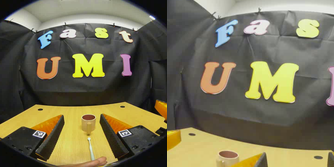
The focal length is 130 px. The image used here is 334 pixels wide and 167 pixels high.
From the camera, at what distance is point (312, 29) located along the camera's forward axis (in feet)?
3.049

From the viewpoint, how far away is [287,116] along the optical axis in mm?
762

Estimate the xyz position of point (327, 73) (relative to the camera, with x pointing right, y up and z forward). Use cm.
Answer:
(52.1, 9.5, 73.1)

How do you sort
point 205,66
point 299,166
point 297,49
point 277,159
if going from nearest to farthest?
point 299,166 < point 277,159 < point 297,49 < point 205,66

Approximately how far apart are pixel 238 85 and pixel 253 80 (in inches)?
4.90

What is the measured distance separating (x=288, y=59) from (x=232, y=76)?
1.572ft

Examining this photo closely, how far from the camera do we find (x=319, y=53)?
830 millimetres

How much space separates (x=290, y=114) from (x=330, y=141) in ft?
1.178

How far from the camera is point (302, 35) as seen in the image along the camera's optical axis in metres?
0.948

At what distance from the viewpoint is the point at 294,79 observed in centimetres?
83.2

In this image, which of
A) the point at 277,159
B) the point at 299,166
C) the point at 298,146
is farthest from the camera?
the point at 298,146

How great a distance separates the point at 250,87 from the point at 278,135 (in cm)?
44.8

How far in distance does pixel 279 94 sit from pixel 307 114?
0.819ft

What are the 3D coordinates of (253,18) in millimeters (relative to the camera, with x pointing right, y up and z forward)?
(-60, 839, 1236)

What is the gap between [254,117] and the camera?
840 millimetres

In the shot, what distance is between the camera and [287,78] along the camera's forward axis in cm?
85.4

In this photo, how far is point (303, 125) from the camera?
0.703 metres

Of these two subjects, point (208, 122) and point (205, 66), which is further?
point (205, 66)

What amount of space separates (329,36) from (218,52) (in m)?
1.044

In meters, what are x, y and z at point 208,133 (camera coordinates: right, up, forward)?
(-0.398, -0.432, 0.924)

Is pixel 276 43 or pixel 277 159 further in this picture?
pixel 276 43

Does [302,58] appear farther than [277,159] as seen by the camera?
Yes

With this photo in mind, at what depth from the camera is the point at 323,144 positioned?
624mm
